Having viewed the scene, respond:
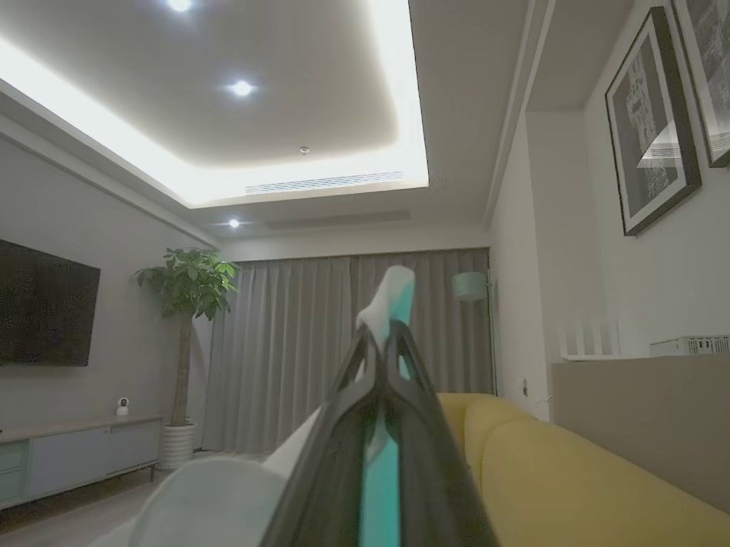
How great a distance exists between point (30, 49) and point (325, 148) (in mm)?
1799

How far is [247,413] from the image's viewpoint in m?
3.89

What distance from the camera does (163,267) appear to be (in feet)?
11.46

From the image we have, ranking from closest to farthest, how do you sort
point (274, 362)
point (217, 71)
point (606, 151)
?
point (606, 151) < point (217, 71) < point (274, 362)

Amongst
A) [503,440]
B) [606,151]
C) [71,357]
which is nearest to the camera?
[503,440]

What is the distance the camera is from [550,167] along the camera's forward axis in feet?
6.10

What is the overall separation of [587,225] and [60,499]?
11.527ft

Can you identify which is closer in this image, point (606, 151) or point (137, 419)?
point (606, 151)

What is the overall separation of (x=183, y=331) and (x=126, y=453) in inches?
47.35

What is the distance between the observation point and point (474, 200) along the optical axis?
136.83 inches

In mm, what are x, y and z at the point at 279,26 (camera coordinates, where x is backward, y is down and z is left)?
(-1943, -1221, 421)

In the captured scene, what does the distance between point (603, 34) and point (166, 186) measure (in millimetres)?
3279

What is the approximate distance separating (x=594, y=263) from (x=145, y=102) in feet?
9.27

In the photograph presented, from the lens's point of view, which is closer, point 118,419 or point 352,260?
point 118,419

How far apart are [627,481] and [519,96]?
1975 mm

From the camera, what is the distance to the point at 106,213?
3.04m

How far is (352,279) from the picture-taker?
4054 millimetres

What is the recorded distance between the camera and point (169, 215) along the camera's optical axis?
3.67m

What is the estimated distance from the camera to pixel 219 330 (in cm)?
421.2

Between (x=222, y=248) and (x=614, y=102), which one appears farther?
(x=222, y=248)

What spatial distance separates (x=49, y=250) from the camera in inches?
101.08

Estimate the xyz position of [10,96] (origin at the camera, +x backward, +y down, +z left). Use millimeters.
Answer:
(-2261, -1044, 2092)

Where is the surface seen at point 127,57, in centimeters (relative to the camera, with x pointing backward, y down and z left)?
(-216.1, -119.3, 131.1)
